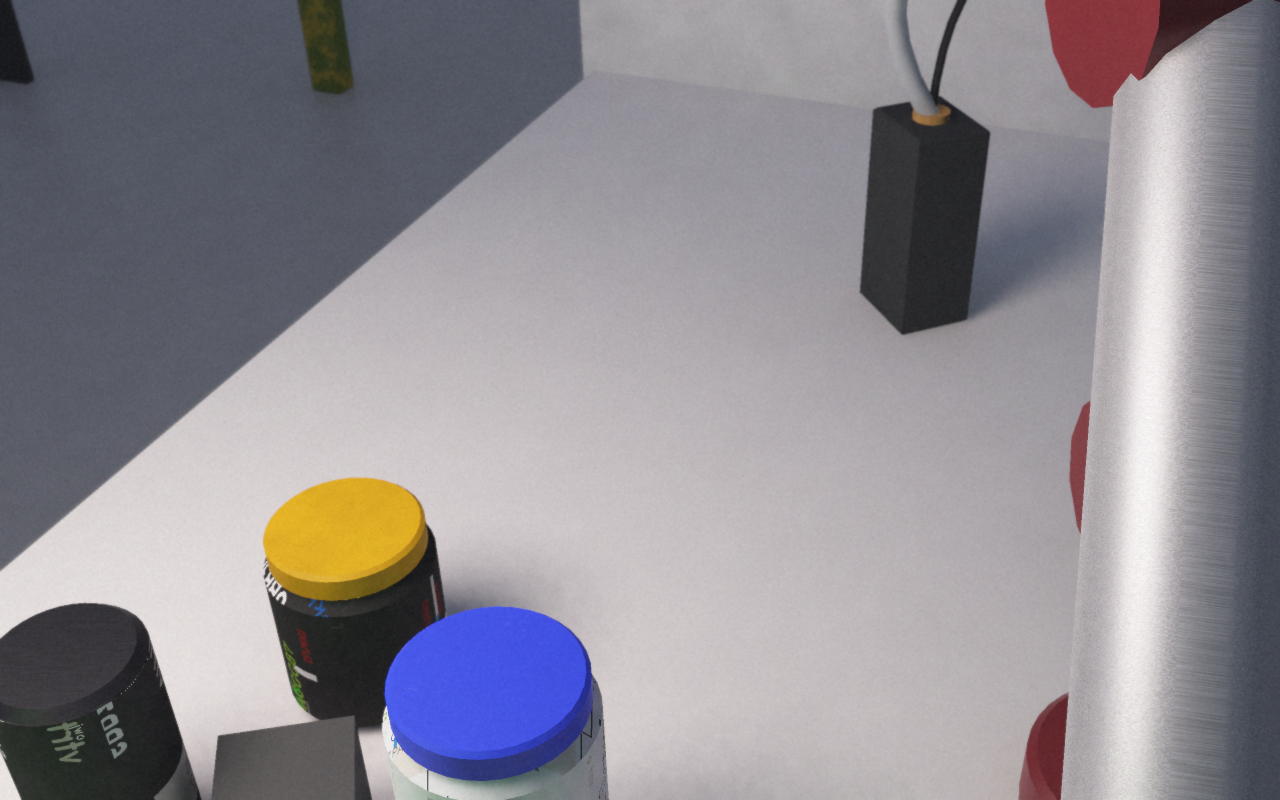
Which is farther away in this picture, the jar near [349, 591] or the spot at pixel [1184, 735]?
the jar near [349, 591]
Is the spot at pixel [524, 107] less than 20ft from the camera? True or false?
true
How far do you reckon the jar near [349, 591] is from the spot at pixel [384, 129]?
9.2ft
